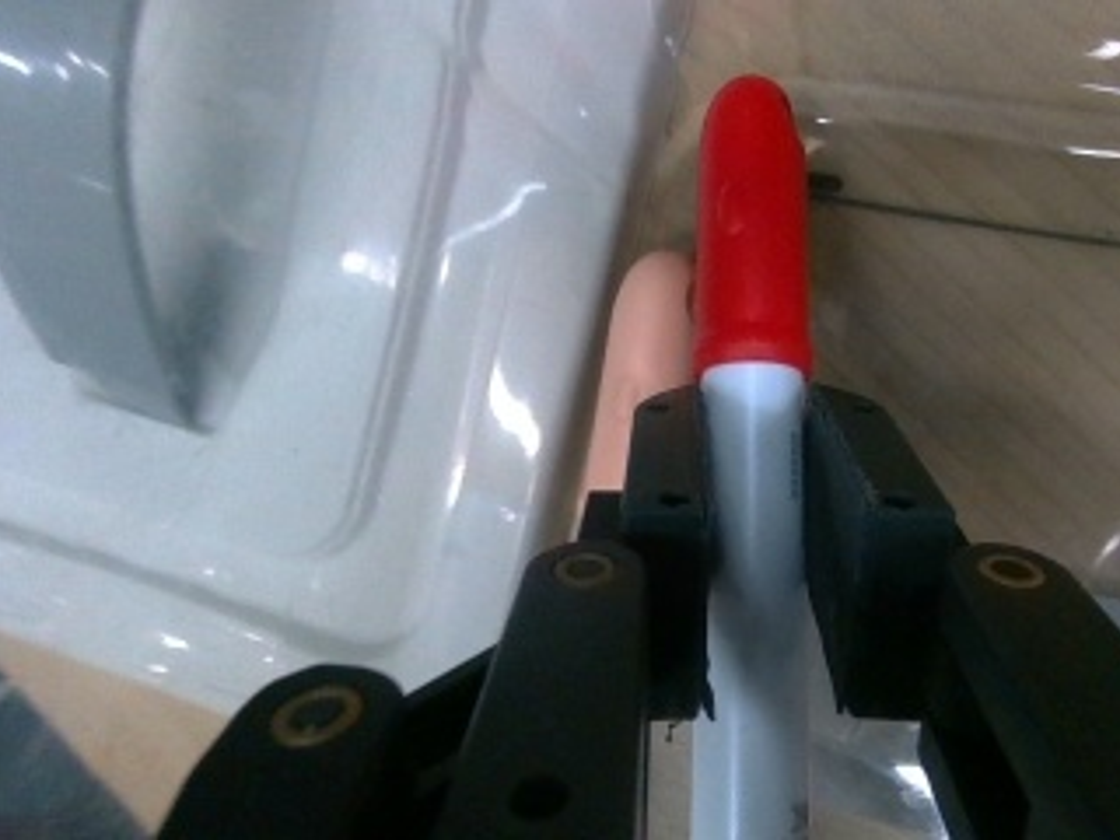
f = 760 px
Q: What's the range from the camera to the red cap seen at column 754, row 176 in centimeters? Tell me briefly.
A: The red cap seen at column 754, row 176 appears at a camera distance of 10 centimeters.
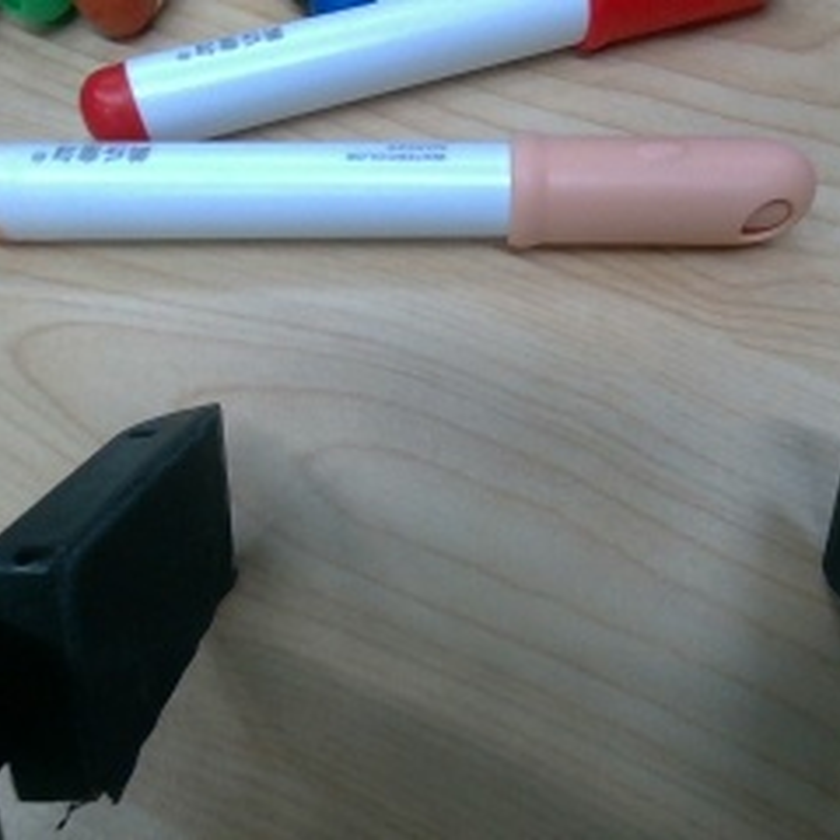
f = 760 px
Q: What's the range from the camera to the peach-pink cap seen at column 607, row 190 in centimeters? Tell me briefly.
A: The peach-pink cap seen at column 607, row 190 appears at a camera distance of 11 centimeters.
